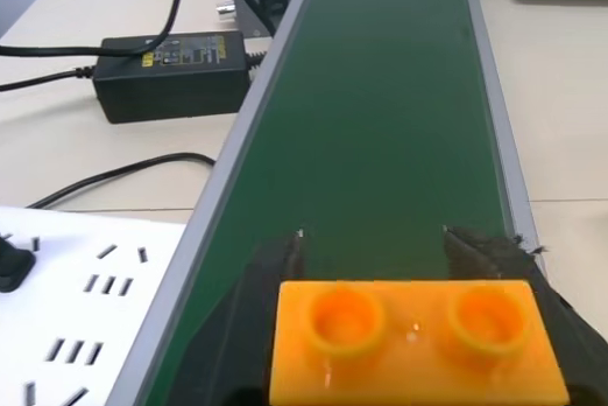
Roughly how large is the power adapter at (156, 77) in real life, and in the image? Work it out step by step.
Physical size ≈ 9.2 cm
Edge pixels: (93, 83), (249, 69)
Size in the image = √((249 - 93)² + (83 - 69)²) = 157 px
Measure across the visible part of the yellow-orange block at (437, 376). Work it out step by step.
Physical size ≈ 3.6 cm
Edge pixels: (271, 376), (561, 376)
Size in the image = 561 - 271 = 290 px
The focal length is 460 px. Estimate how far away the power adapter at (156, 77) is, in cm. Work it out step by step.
Depth = focal length × physical size / size in the image = 460 × 9.2 / 157 = 27.0 cm
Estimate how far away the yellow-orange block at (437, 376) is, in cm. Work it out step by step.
Depth = focal length × physical size / size in the image = 460 × 3.6 / 290 = 5.7 cm
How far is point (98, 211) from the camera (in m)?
0.238
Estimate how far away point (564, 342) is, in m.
0.068
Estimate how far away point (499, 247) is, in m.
0.090
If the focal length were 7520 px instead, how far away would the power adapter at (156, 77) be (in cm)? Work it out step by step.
Depth = focal length × physical size / size in the image = 7520 × 9.2 / 157 = 440.7 cm
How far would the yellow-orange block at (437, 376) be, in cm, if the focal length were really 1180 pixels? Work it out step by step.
Depth = focal length × physical size / size in the image = 1180 × 3.6 / 290 = 14.6 cm
